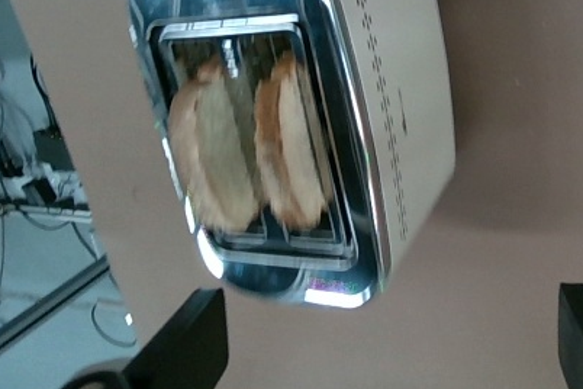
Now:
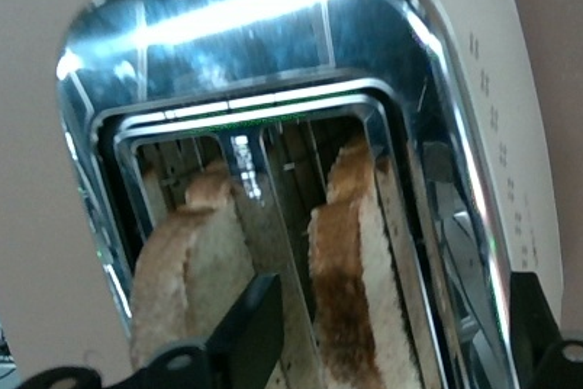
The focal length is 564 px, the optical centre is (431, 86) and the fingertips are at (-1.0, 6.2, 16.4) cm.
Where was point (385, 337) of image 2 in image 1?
[296, 153]
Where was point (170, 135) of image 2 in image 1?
[190, 39]
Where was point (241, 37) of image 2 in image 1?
out of view
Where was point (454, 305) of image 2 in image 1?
[340, 144]
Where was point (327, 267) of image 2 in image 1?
[261, 110]
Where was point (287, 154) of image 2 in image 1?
[256, 52]
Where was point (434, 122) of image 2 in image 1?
[325, 42]
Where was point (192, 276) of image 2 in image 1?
[198, 113]
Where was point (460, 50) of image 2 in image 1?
[344, 3]
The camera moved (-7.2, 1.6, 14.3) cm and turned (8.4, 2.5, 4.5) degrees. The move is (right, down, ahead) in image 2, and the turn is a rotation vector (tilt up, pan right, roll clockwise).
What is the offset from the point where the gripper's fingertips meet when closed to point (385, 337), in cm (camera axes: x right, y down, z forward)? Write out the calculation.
Same point in image 1: (296, 153)
Lens distortion: small
With the camera's turn undone = (296, 153) rotated by (-8.4, -2.5, -4.5) degrees = (274, 252)
Parallax in x = 274 - 385 = -111 px
Pixels from centre = 274 - 431 = -157 px
Depth = (focal length * move right - pixels from centre * move ahead) / parallax = (564 * (-7.2) - (-157) * 14.3) / (-111) = (-4060.8 - (-2245.1)) / (-111) = -1815.7 / (-111) = 16.4 cm
Right of the camera = (x - centre x) * depth / focal length = (385 - 431) * 16.4 / 564 = -1.3 cm
Down from the camera = (y - centre y) * depth / focal length = (337 - 86) * 16.4 / 564 = 7.3 cm
Offset = (right, down, depth) - fingertips = (-1.3, 7.3, 16.4) - (-1.0, 6.2, 16.4) = (-0.3, 1.1, 0.0) cm
Would closing now pinch that exact spot? maybe
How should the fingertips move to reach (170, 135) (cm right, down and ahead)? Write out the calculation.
Same point in image 1: (190, 39)
Lens distortion: small
With the camera's turn undone = (190, 39) rotated by (-8.4, -2.5, -4.5) degrees = (160, 142)
Parallax in x = 160 - 170 = -10 px
Pixels from centre = 160 - 431 = -271 px
Depth = (focal length * move right - pixels from centre * move ahead) / parallax = (564 * (-7.2) - (-271) * 14.3) / (-10) = (-4060.8 - (-3875.3)) / (-10) = -185.5 / (-10) = 18.6 cm
Right of the camera = (x - centre x) * depth / focal length = (170 - 431) * 18.6 / 564 = -8.6 cm
Down from the camera = (y - centre y) * depth / focal length = (135 - 86) * 18.6 / 564 = 1.6 cm
Offset = (right, down, depth) - fingertips = (-8.6, 1.6, 18.6) - (-1.0, 6.2, 16.4) = (-7.6, -4.6, 2.2) cm
Would closing now pinch that exact spot? no
